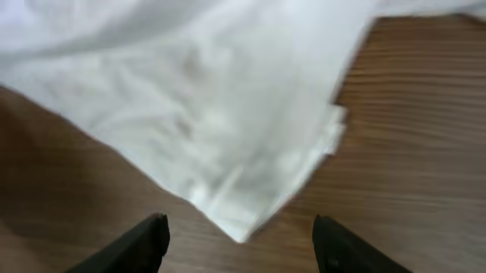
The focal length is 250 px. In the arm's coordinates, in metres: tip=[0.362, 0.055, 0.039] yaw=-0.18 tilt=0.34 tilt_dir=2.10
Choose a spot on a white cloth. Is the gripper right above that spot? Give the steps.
White cloth: pixel (194, 80)
Going straight down, the gripper lands at: (260, 181)
Gap right in the image ≈ -0.040 m
Gap up in the image ≈ 0.058 m
Image right, in the arm's axes = (cos(yaw), sin(yaw)) = (cos(-0.18), sin(-0.18)) = (0.984, -0.179)
Image up, in the arm's axes = (-sin(yaw), cos(yaw)) = (0.179, 0.984)
Move = gap right × image right + gap up × image up = -0.040 × (0.984, -0.179) + 0.058 × (0.179, 0.984) = (-0.029, 0.064) m
Target = tip + move = (0.362, 0.055) + (-0.029, 0.064) = (0.333, 0.119) m
Distance to move = √((-0.029)² + 0.064²) = 0.070 m
Lined up (within 0.02 m)? 0.070 ≥ 0.02, so no
